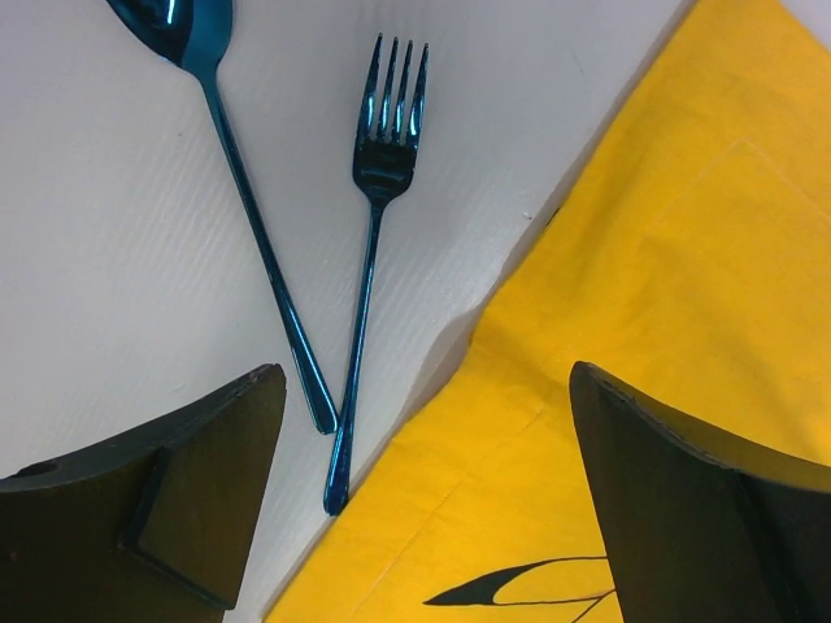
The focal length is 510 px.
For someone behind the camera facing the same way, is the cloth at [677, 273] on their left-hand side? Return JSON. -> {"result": "no"}
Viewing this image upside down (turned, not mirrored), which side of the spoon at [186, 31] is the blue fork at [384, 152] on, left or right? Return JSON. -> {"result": "left"}
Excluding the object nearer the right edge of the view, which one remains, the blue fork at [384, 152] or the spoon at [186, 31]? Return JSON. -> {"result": "the spoon"}
